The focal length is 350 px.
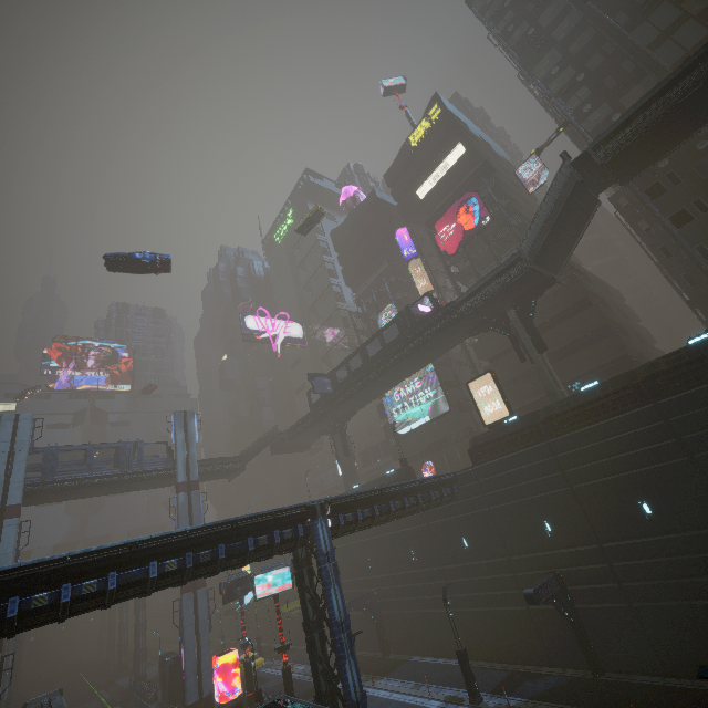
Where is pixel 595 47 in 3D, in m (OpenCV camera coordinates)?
(22.23, -28.24, 32.56)

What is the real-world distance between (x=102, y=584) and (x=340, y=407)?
98.9ft

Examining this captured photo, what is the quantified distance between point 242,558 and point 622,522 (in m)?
20.0

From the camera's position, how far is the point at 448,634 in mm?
26906

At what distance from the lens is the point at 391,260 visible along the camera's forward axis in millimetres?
53625

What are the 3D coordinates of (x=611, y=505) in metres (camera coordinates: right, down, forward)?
(14.36, 8.43, 19.77)

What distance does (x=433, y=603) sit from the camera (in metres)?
27.9

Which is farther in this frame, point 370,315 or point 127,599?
point 370,315

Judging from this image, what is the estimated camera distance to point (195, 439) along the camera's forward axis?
40.2 meters

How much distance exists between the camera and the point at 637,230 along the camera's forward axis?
103ft

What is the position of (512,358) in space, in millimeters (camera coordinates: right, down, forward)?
(15948, 500, 35562)

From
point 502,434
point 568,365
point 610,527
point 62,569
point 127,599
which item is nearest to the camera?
point 62,569

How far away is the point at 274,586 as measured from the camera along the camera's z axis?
923 inches

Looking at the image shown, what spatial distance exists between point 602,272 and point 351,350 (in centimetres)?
5143

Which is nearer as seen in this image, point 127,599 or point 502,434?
point 127,599

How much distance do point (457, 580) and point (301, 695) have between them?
15.5 m

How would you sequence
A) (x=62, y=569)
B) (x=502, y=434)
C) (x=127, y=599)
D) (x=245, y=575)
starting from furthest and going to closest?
(x=245, y=575) → (x=502, y=434) → (x=127, y=599) → (x=62, y=569)

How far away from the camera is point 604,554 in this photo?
64.8ft

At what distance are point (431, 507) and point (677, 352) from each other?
1728 centimetres

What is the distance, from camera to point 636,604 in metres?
18.4

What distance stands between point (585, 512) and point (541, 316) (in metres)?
18.7

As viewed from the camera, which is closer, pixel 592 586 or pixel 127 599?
pixel 127 599

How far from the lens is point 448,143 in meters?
45.6
